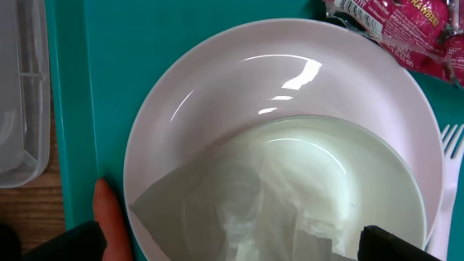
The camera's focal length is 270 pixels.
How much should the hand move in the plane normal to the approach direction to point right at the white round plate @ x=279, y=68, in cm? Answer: 2.9 centimetres to the right, 4.1 centimetres up.
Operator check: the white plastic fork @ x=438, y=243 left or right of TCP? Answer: Right.
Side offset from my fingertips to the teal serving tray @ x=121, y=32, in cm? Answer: 6.8 centimetres to the left.
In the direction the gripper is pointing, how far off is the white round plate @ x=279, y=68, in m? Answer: 0.090 metres.
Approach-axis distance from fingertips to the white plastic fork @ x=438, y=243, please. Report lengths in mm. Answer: 54 millimetres.
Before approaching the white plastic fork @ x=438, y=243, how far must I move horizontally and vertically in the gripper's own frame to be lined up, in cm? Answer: 13.4 centimetres to the right, 6.2 centimetres down.
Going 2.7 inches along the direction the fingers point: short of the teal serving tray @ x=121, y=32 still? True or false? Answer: True.
